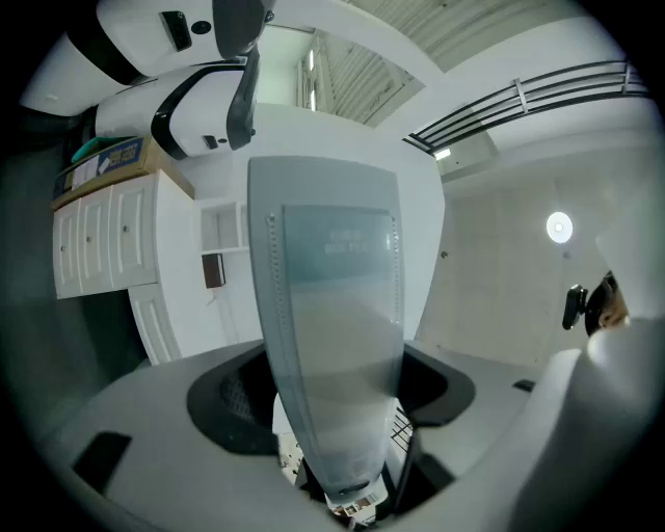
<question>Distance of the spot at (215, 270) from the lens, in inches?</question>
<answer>31.2 in</answer>
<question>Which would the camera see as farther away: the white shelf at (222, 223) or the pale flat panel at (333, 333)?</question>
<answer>The white shelf</answer>
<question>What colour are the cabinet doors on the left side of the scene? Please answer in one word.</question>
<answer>White</answer>
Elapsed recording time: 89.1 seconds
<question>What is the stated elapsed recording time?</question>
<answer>The stated elapsed recording time is 89.1 seconds.</answer>
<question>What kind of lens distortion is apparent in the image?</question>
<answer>Strong fisheye distortion</answer>
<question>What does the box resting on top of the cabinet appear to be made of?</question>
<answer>It appears to be made of cardboard.</answer>
